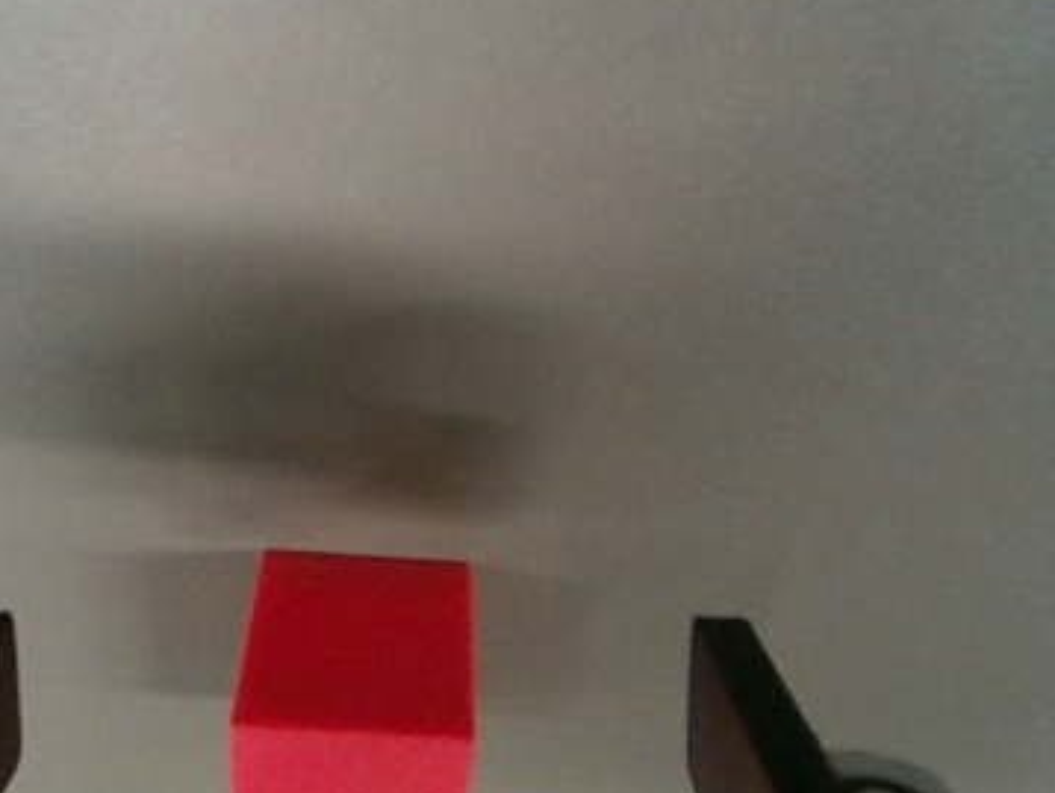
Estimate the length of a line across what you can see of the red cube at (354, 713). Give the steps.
Real size ≈ 3.5 cm
Edges: (234, 708), (475, 720)
Size in the image = √((475 − 234)² + (720 − 708)²) = 241 px
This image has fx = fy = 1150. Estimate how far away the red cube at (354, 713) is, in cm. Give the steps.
Depth = focal length × real size ÷ size in the image = 1150 × 3.5 ÷ 241 = 16.7 cm
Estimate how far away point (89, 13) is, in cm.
14.3
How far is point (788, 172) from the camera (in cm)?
14.9
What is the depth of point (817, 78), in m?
0.142
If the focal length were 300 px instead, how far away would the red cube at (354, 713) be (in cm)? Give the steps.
Depth = focal length × real size ÷ size in the image = 300 × 3.5 ÷ 241 = 4.4 cm
